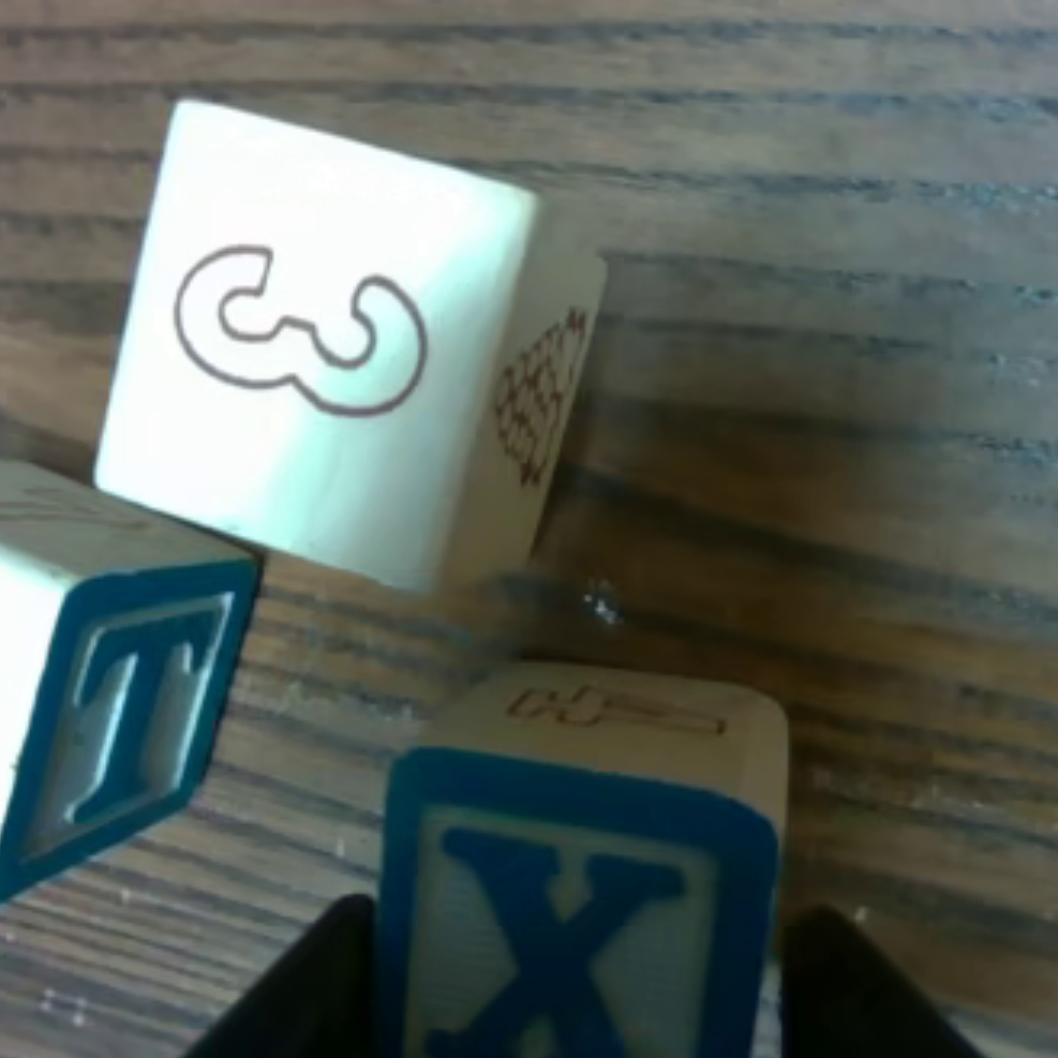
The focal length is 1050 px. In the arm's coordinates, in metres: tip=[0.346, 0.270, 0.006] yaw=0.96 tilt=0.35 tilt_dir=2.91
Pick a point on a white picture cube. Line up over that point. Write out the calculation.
White picture cube: at (593, 783)
Where the gripper would land: (612, 957)
Gap right in the image ≈ 0.001 m
Gap up in the image ≈ 0.021 m
Image right, in the arm's axes = (cos(yaw), sin(yaw)) = (cos(0.96), sin(0.96)) = (0.574, 0.819)
Image up, in the arm's axes = (-sin(yaw), cos(yaw)) = (-0.819, 0.574)
Move = gap right × image right + gap up × image up = 0.001 × (0.574, 0.819) + 0.021 × (-0.819, 0.574) = (-0.017, 0.013) m
Goal = tip + move = (0.346, 0.270) + (-0.017, 0.013) = (0.329, 0.283) m
Distance to move = √((-0.017)² + 0.013²) = 0.021 m
Lined up before moving (within 0.02 m)? 0.021 ≥ 0.02, so no
